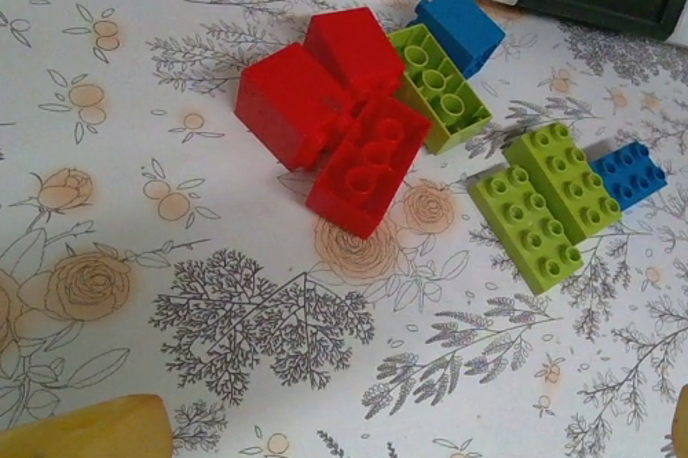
Input: Does the small blue brick near x=630, y=172 lie on the left-hand or right-hand side of the gripper?
Output: Right!
Input: If I wanted my jaws lined up with the loose green brick near x=441, y=90, how far would I slide sideways?
Output: Roughly 0.5 inches right for the loose green brick near x=441, y=90.
